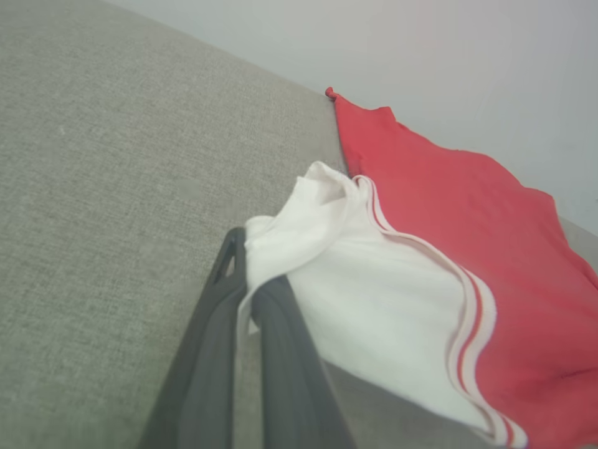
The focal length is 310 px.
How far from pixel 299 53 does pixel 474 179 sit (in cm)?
33.9

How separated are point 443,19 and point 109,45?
48.7 centimetres

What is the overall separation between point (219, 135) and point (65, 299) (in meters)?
0.153

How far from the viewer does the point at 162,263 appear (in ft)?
0.479

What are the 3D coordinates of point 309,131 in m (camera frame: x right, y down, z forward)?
(0.010, -0.090, 0.295)

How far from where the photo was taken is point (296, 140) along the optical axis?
27.1 centimetres

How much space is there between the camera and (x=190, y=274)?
15.0cm

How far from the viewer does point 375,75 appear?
54.5 centimetres

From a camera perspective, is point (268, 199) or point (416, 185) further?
point (416, 185)

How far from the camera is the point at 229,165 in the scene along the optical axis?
21.0 cm

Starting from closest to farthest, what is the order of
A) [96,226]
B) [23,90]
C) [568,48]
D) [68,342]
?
1. [68,342]
2. [96,226]
3. [23,90]
4. [568,48]

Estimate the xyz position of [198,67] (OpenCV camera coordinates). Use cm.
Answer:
(-9.9, -15.6, 28.5)

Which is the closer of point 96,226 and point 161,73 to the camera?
point 96,226

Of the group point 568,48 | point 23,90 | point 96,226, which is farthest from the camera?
point 568,48

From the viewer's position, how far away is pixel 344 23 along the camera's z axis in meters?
0.485

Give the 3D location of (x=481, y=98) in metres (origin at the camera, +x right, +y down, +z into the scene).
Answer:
(0.326, -0.227, 0.578)

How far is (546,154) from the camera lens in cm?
66.1

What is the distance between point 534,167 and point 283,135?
0.656 m

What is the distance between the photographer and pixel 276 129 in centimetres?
27.0

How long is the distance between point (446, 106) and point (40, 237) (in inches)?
25.40

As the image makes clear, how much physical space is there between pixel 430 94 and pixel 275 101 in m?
0.386

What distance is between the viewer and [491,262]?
0.291m

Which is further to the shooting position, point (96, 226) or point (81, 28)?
point (81, 28)
